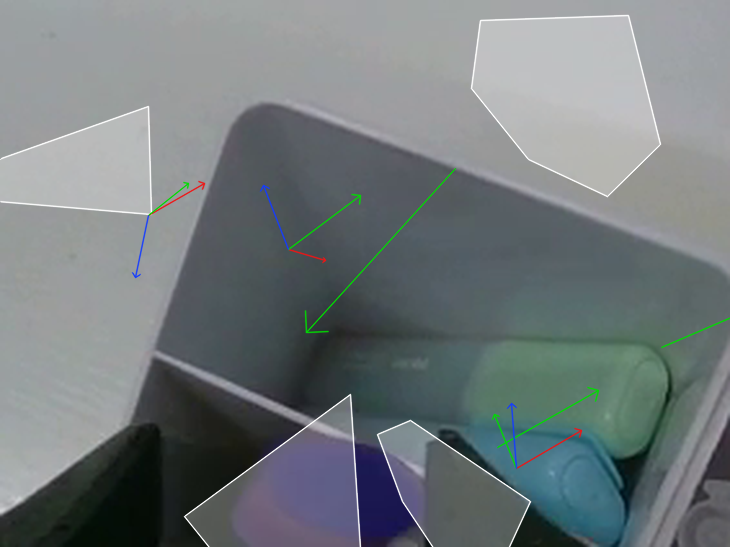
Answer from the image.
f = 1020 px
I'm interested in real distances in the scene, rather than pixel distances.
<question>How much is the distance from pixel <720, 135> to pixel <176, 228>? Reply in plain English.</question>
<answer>roughly 17.3 cm</answer>
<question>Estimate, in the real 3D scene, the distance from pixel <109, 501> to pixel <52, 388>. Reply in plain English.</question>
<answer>About 20.3 cm.</answer>
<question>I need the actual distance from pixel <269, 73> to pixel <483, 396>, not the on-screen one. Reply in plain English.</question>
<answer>They're about 16.4 cm apart.</answer>
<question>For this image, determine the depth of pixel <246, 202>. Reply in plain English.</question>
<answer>Estimated at 19.4 cm.</answer>
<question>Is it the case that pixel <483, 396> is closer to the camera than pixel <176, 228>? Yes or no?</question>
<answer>Yes.</answer>
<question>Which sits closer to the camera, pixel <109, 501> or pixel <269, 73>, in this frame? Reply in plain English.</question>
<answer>Pixel <109, 501> is the nearer one.</answer>
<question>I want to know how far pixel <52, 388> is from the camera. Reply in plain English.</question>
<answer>I'd estimate 30.7 cm.</answer>
